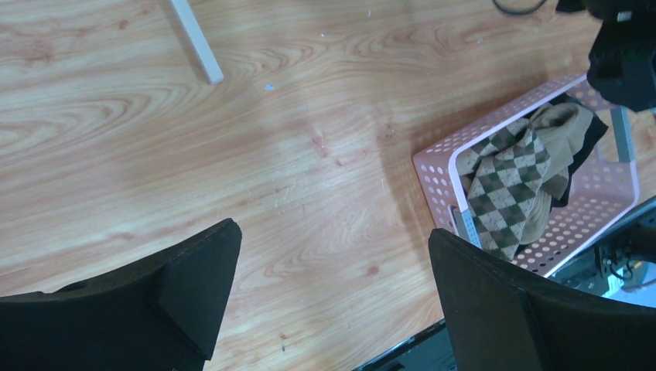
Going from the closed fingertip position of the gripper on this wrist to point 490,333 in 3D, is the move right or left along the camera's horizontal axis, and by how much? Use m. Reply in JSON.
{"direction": "right", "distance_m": 0.043}

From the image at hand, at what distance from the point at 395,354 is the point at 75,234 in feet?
1.288

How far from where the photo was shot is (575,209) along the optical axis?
1.635ft

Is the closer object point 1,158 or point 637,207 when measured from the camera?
point 1,158

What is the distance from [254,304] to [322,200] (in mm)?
137

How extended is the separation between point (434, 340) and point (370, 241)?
0.610 ft

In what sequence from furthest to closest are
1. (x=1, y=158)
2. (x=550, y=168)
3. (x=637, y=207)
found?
1. (x=637, y=207)
2. (x=550, y=168)
3. (x=1, y=158)

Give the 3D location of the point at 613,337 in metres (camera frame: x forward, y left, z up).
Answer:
(0.051, -0.043, -0.023)

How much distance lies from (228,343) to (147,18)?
33.0cm

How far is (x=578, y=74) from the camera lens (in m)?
0.424

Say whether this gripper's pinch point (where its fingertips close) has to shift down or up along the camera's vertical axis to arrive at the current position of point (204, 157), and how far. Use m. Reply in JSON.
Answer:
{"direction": "up", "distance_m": 0.050}

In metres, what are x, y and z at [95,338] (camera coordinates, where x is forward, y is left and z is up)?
(0.062, 0.044, -0.028)

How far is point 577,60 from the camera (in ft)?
1.687

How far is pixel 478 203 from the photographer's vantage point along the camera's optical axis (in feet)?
1.370

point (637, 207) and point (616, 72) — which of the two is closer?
point (616, 72)

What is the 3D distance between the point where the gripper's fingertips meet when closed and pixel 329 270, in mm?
256

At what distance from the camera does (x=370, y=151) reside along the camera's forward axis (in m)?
0.396

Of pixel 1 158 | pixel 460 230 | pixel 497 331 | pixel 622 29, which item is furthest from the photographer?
pixel 460 230

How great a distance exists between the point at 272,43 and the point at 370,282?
0.974 ft

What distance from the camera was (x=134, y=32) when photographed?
29.4cm

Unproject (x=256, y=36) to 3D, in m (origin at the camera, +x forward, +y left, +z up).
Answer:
(0.333, 0.078, 0.153)

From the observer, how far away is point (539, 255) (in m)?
0.446

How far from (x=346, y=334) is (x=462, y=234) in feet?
0.609

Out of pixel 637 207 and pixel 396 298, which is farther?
pixel 637 207

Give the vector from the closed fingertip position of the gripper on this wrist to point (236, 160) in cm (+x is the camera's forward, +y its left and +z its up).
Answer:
(19.1, 9.9, 4.8)

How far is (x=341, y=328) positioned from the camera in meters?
0.409

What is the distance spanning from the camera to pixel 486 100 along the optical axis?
45.5 cm
